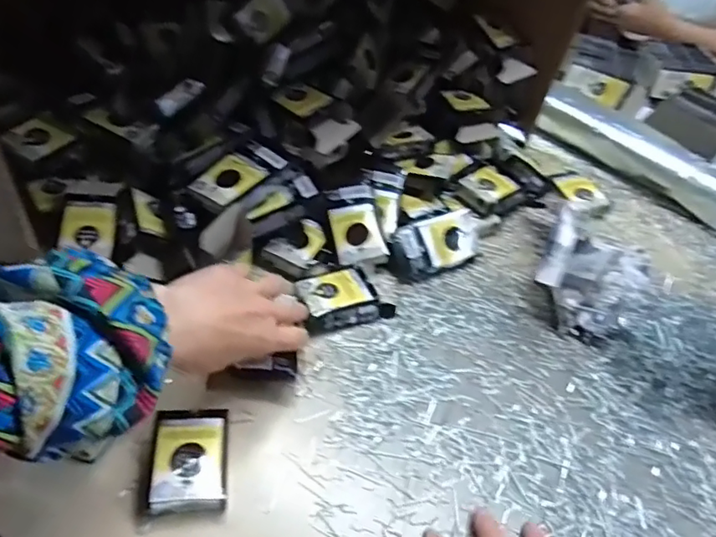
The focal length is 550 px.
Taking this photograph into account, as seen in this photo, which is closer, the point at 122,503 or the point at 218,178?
the point at 122,503

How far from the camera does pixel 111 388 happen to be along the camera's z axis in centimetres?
29.0

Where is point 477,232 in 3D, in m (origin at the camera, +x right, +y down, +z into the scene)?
(0.135, -0.040, 0.628)

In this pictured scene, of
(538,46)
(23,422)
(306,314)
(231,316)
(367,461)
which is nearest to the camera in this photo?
(23,422)

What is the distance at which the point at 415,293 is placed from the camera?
1.867ft

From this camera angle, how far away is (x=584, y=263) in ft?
1.738

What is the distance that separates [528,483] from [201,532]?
0.251m

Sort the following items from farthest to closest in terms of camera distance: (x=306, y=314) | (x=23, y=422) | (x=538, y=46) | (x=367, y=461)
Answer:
(x=538, y=46), (x=306, y=314), (x=367, y=461), (x=23, y=422)

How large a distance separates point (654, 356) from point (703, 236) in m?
0.296

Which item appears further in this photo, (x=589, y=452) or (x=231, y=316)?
(x=589, y=452)

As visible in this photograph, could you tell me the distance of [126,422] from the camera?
29.6 cm

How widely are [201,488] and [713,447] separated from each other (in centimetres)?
42.9

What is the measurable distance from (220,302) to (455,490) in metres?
0.231

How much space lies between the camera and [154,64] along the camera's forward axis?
615 millimetres

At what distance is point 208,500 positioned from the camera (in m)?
0.385

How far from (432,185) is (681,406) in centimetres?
32.9

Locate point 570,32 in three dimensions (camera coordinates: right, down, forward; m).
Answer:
(0.254, -0.282, 0.659)

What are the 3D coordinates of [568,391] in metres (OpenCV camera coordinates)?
(0.194, 0.113, 0.509)

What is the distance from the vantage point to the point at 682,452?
0.475 metres

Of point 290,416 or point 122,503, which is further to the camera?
point 290,416

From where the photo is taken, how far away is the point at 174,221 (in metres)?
0.516

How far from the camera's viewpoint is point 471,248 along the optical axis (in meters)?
0.614

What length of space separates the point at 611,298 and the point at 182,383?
415 millimetres
